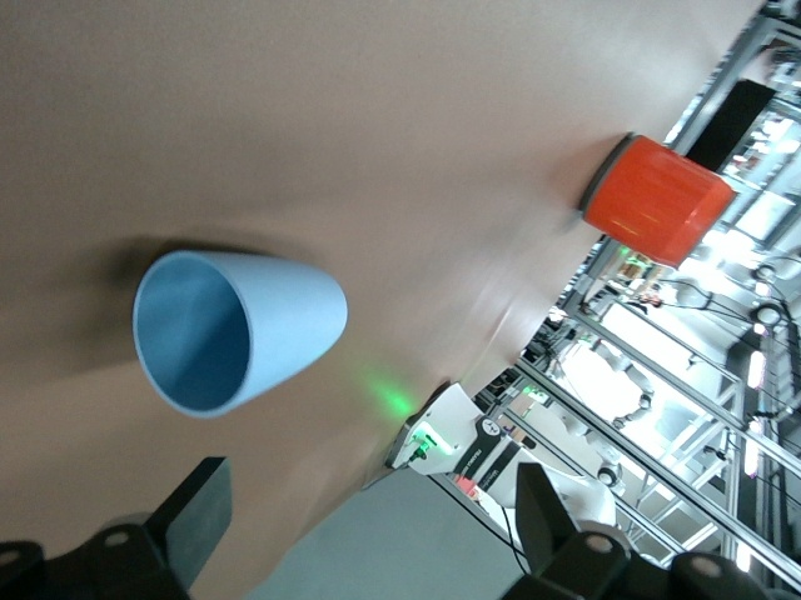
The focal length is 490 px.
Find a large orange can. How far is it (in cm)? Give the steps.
Pixel: (655, 200)
Endpoints: (628, 246), (681, 156)
Apparent size = sqrt((681 - 628)^2 + (246 - 156)^2) = 104 px
Actual size: about 17.3 cm
Depth = focal length * actual size / apparent size = 490 * 17.3 / 104 = 81.5 cm
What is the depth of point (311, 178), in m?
0.29
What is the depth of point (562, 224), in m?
0.90
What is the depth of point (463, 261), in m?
0.59
